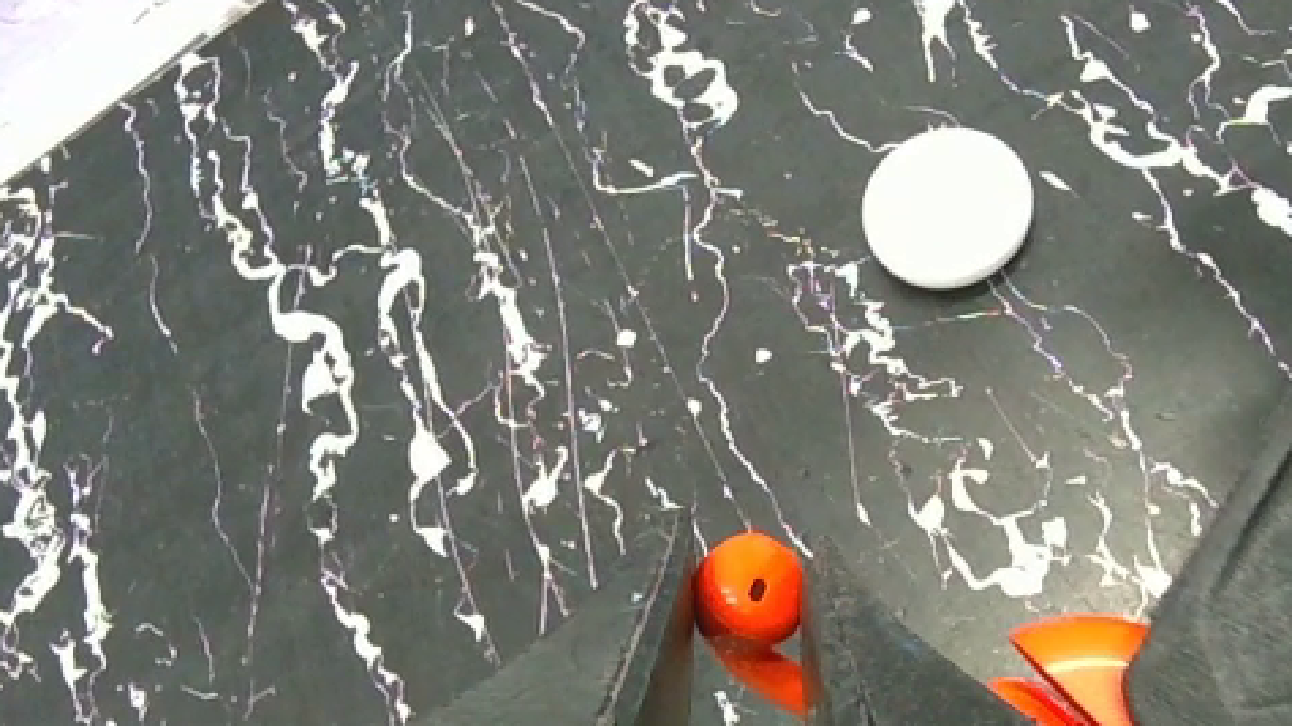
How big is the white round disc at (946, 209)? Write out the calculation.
True size ≈ 4.9 cm
Endpoints: (863, 209), (1032, 209)
Size in the image = 1032 - 863 = 169 px
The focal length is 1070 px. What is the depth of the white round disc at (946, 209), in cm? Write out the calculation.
Distance from the camera = focal length * true size / size in the image = 1070 * 4.9 / 169 = 31.0 cm
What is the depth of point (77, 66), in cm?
48.6
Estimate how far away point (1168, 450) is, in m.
0.28
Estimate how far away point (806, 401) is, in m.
0.32
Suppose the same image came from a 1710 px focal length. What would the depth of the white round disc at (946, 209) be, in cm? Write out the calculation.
Distance from the camera = focal length * true size / size in the image = 1710 * 4.9 / 169 = 49.6 cm
